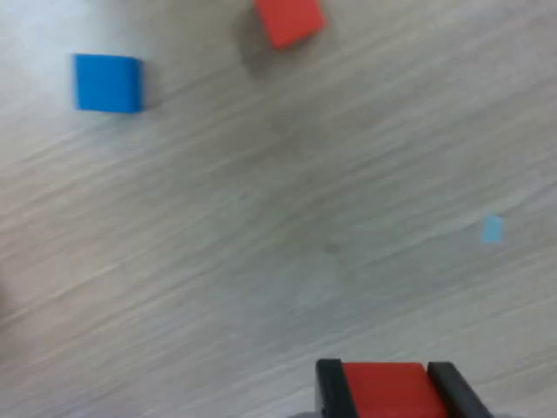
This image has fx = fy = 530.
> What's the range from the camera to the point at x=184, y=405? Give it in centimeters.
31.8
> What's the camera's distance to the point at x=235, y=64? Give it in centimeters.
26.6
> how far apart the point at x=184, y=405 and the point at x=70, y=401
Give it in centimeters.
6.6
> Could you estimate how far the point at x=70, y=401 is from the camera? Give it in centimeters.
31.6
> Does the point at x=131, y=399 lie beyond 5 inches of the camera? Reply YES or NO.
YES
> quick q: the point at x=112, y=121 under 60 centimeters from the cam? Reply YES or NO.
YES
